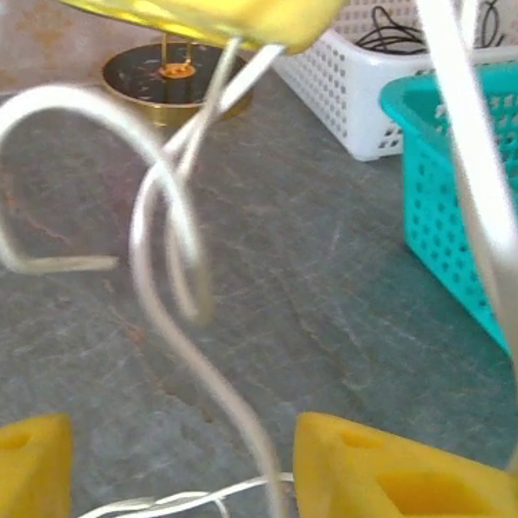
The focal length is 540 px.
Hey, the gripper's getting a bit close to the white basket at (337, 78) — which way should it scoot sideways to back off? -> left
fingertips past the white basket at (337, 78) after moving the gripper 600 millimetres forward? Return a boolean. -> True
